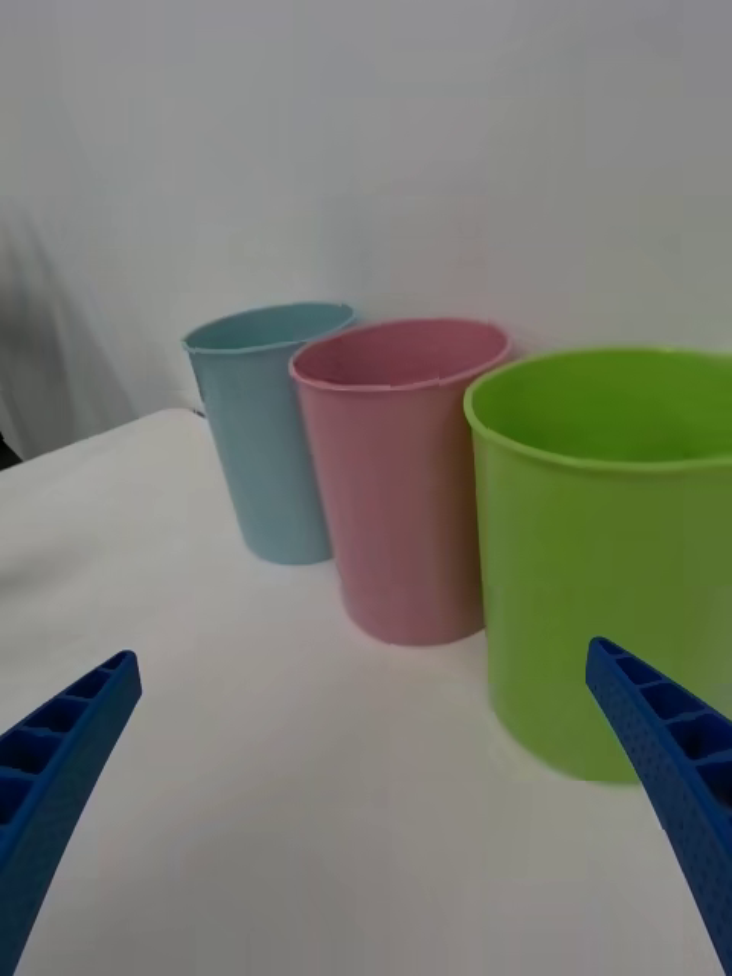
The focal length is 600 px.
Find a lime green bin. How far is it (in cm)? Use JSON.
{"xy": [621, 496], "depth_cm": 25.8}
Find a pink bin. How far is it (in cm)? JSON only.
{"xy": [389, 438], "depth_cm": 38.1}
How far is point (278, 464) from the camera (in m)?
0.53
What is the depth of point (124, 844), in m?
0.36
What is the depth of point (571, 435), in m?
0.40
